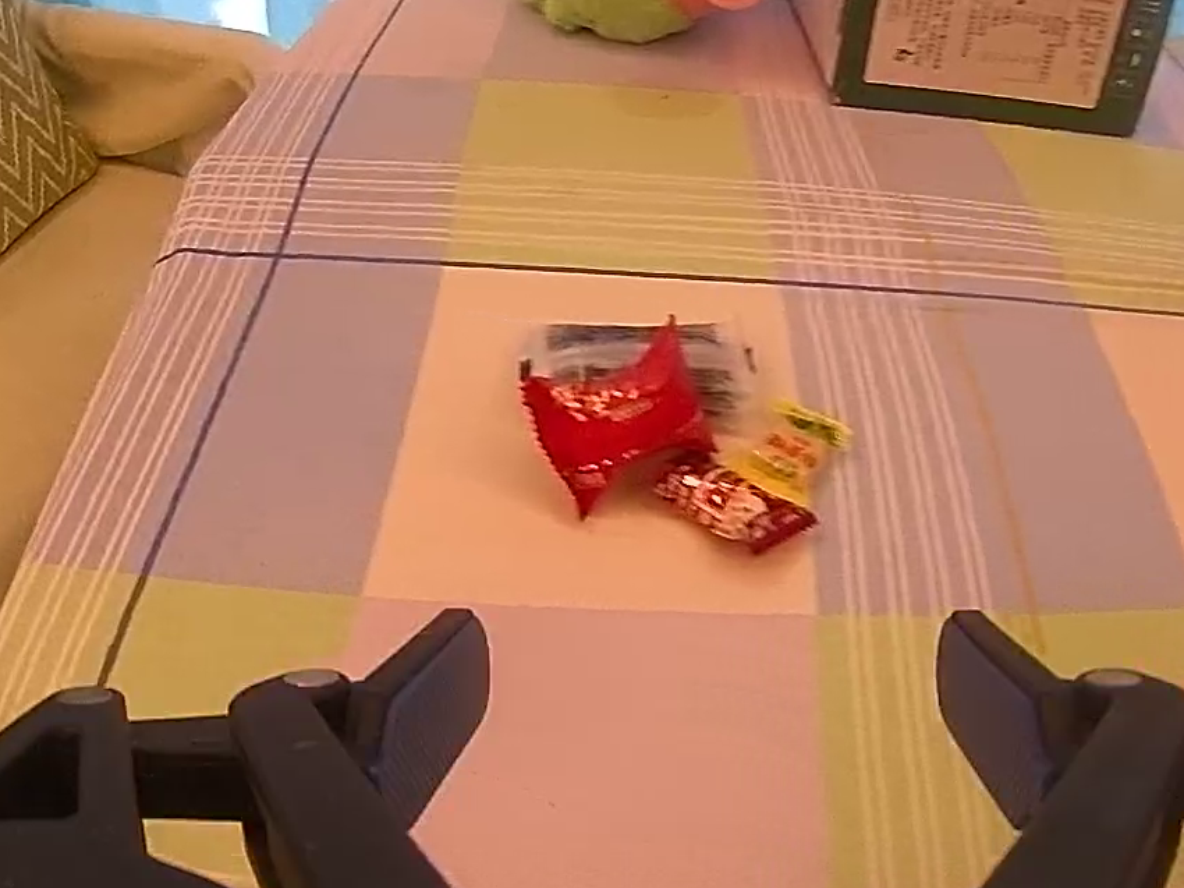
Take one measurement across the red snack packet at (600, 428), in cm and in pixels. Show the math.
Actual span: about 5.5 cm
Endpoints: (544, 451), (695, 390)
Apparent span = sqrt((695 - 544)^2 + (451 - 390)^2) = 163 px
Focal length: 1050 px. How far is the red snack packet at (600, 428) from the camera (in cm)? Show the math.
Depth = focal length * actual span / apparent span = 1050 * 5.5 / 163 = 35.4 cm
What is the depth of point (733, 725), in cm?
29.5
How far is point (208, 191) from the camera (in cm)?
45.7
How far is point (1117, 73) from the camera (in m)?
0.585
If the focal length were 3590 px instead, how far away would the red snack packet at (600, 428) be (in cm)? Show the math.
Depth = focal length * actual span / apparent span = 3590 * 5.5 / 163 = 121.1 cm
